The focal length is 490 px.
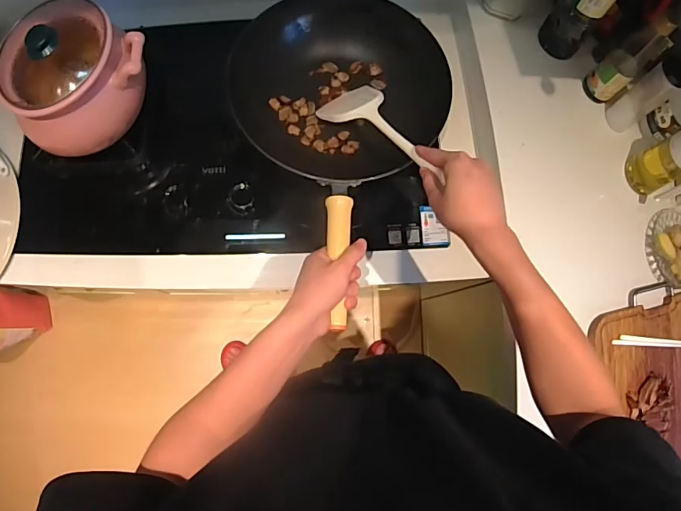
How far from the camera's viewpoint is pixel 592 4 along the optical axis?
0.61 meters

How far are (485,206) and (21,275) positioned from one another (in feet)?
2.49

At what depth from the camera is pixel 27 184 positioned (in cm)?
72.8

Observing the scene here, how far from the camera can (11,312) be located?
1.24 meters

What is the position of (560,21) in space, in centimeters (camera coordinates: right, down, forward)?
(38.2, -37.9, 68.7)

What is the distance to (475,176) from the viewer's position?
1.589 feet

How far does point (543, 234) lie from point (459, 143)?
0.22 m

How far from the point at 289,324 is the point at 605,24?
75.9 cm

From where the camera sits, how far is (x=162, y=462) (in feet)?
1.39

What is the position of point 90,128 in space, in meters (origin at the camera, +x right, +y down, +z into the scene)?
(-0.373, -0.186, 0.639)

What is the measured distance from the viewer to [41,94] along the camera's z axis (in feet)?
1.80

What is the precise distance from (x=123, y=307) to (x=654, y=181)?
152.1 cm

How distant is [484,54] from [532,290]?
490 millimetres

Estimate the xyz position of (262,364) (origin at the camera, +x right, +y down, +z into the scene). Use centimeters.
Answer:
(-8.0, 11.5, 49.8)

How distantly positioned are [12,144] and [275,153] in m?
0.51

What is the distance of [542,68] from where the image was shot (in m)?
0.77

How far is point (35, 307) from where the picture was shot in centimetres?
134.7

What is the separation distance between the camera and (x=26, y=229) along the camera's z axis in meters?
0.73
